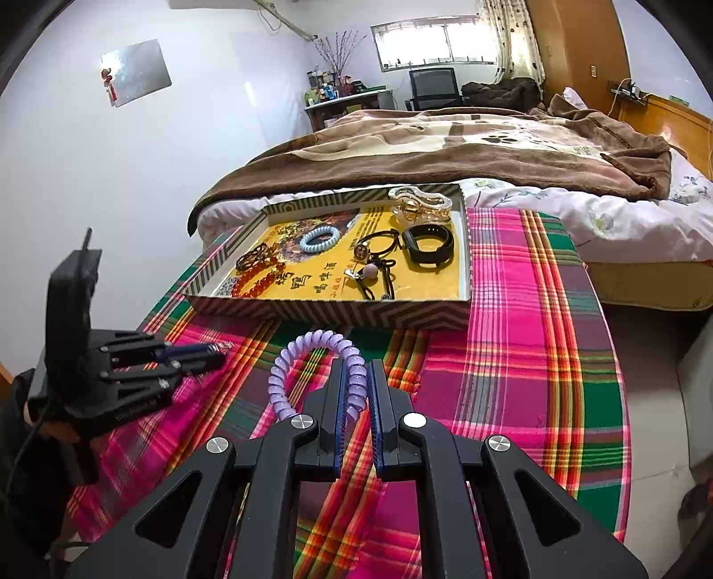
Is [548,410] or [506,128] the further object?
[506,128]

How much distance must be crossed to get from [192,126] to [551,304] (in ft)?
6.027

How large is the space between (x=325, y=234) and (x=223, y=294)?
0.525 feet

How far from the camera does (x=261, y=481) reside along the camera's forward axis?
0.051m

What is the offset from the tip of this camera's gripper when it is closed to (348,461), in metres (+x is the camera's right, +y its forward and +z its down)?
(-0.005, 0.027, 0.069)

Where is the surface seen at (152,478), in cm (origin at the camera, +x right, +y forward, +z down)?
(-18.3, 15.6, 16.3)

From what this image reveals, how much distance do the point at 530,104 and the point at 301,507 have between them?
2.597m

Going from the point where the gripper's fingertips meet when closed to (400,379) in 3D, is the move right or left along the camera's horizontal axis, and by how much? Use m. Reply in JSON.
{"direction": "right", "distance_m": 0.032}

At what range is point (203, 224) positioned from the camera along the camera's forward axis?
77.8 centimetres

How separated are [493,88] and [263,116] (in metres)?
1.874

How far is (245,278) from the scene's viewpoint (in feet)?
1.097

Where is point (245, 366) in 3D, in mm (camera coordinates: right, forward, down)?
(-102, 237, 64)

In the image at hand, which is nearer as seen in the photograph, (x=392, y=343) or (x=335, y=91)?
(x=392, y=343)

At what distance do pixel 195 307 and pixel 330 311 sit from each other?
19.8 cm

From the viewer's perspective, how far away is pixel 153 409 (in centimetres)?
13.5

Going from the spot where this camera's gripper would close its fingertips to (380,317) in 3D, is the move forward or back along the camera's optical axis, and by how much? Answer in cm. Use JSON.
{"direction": "forward", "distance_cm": 9.1}

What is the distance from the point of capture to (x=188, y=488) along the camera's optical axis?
4.6 centimetres

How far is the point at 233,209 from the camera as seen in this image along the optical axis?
0.712 m

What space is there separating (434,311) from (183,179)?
162.8 centimetres

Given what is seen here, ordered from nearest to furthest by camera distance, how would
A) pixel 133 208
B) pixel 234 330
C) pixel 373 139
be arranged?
pixel 234 330, pixel 373 139, pixel 133 208

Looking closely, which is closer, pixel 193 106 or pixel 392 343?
pixel 392 343

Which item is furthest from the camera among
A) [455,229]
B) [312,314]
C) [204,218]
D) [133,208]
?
[133,208]

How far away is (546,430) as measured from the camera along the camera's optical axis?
131mm

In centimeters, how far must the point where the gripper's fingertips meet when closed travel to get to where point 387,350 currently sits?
8.9

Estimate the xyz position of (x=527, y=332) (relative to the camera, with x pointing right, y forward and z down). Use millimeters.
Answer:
(139, 189, 27)

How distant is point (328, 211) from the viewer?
1.392 ft

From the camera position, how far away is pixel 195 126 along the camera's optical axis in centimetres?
120.8
